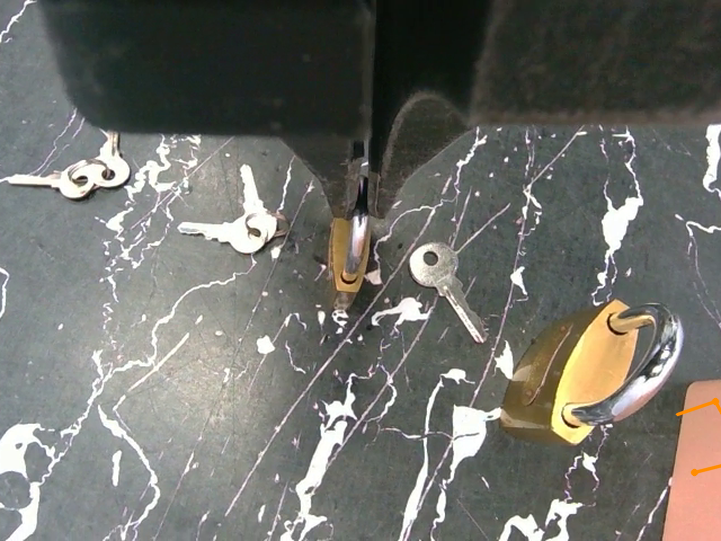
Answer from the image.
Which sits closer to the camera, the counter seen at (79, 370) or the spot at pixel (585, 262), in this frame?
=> The counter seen at (79, 370).
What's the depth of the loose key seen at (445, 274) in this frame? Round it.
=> Approximately 19 cm.
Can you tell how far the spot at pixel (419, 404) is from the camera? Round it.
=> Approximately 18 cm.
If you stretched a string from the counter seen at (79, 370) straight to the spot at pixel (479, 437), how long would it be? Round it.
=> Approximately 15 cm.
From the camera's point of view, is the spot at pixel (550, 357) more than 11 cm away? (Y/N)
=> Y.
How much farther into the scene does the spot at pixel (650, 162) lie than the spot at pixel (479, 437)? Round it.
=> Approximately 4 cm.
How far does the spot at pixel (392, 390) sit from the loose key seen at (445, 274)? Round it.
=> Approximately 5 cm.
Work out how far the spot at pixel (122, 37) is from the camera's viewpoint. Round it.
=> Approximately 3 cm.
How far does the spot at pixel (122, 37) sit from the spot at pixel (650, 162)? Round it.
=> Approximately 24 cm.
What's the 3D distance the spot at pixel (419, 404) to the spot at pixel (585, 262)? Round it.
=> Approximately 9 cm.
